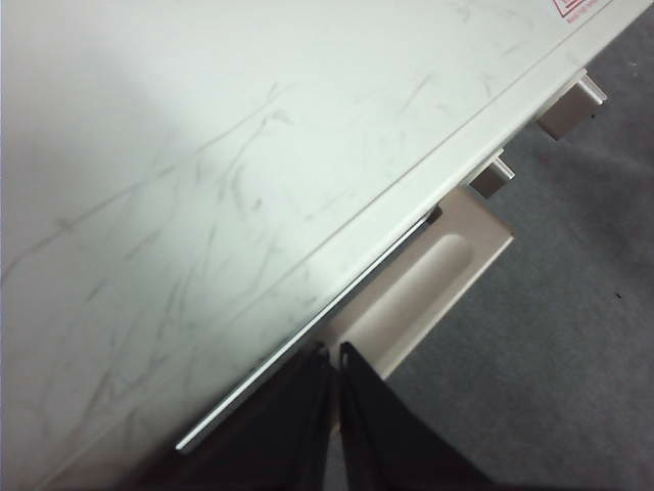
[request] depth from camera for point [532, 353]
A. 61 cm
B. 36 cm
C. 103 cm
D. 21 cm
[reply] B
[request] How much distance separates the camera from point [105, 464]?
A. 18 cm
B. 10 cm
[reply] B
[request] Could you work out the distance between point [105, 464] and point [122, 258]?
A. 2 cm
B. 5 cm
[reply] B
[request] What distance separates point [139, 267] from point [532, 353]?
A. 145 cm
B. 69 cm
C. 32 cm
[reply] C
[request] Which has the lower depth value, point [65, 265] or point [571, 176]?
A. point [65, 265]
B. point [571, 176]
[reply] A
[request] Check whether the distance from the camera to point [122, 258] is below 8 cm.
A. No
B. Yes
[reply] A
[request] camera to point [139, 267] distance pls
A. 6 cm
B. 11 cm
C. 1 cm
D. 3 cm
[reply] B
